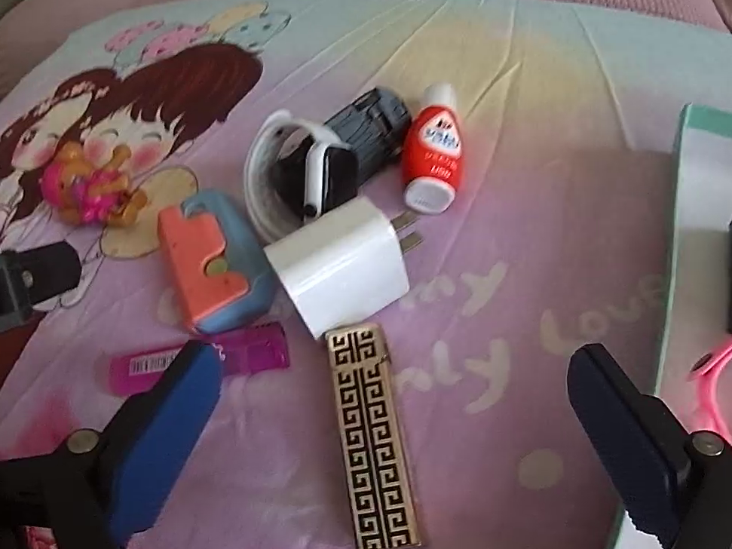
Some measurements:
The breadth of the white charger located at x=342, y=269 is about 4.2 cm.
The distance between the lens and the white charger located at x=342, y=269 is 15.3 cm.
